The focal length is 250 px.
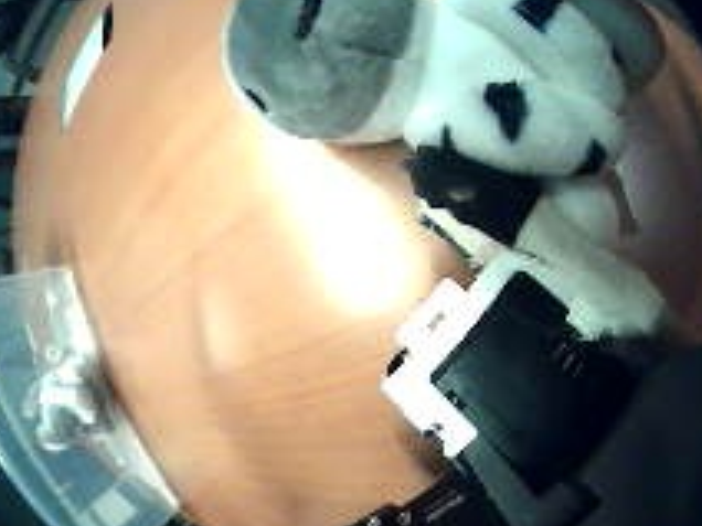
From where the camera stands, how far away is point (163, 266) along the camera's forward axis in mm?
128

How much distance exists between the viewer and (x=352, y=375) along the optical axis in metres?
0.104

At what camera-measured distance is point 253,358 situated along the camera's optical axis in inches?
4.64

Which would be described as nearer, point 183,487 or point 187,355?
point 187,355

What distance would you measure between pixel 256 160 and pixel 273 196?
0.74 inches

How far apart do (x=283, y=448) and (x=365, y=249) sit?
0.423 feet

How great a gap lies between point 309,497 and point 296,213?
0.607ft

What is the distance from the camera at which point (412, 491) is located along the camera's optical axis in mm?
105

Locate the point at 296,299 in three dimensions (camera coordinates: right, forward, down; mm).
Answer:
(-24, 106, 16)

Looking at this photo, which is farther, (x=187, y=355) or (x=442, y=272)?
(x=187, y=355)

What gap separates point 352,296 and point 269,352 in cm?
5.3

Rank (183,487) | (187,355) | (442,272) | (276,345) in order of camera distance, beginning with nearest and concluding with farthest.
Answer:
(442,272) < (276,345) < (187,355) < (183,487)

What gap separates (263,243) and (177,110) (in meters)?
0.099

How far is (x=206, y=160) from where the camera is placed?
0.109 m

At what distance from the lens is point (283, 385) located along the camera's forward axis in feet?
0.378

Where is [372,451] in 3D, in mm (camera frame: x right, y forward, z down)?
(14, 107, 96)

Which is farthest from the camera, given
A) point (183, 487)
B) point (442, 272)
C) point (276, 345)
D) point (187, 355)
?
point (183, 487)

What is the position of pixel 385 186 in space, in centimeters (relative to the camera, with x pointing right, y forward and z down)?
(1.3, 9.0, -2.8)

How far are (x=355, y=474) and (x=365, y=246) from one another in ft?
0.416

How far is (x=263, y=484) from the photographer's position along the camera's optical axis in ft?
0.452

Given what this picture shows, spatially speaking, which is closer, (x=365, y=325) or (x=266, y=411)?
(x=365, y=325)

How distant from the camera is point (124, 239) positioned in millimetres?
138

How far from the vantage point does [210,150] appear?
0.353 ft
